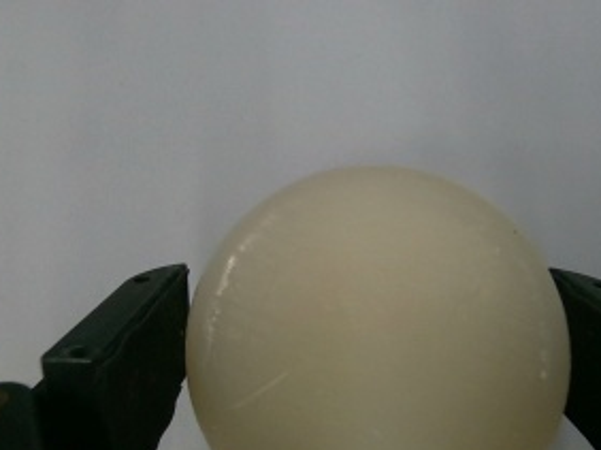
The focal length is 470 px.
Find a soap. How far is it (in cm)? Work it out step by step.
Pixel: (378, 333)
Edge pixels: (188, 339), (567, 339)
Apparent span = 567 - 188 = 379 px
Physical span ≈ 5.6 cm
Distance = focal length * physical span / apparent span = 470 * 5.6 / 379 = 6.9 cm
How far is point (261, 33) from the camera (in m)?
0.120
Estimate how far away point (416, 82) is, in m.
0.115
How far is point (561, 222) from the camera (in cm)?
10.9
